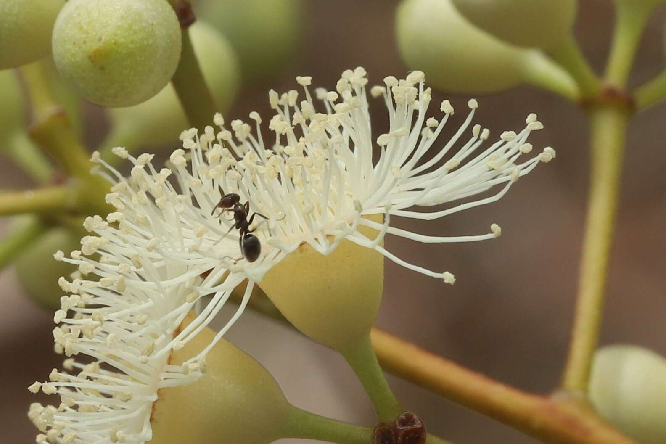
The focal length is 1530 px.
Prompt: Tell me the actual length of the green stem at (595, 243). Reply in plain English.
Response: I'd guess 0.017 m.

Prompt: Find the distance between the black ant at (242, 224) and the eucalyptus branch joint at (397, 441). Reply in plain English.
Response: About 0.013 m.

Prompt: Give the true size of the pear-shaped bud at (465, 48) along its longest axis. Reply in plain English.
Response: Maybe 0.012 m.

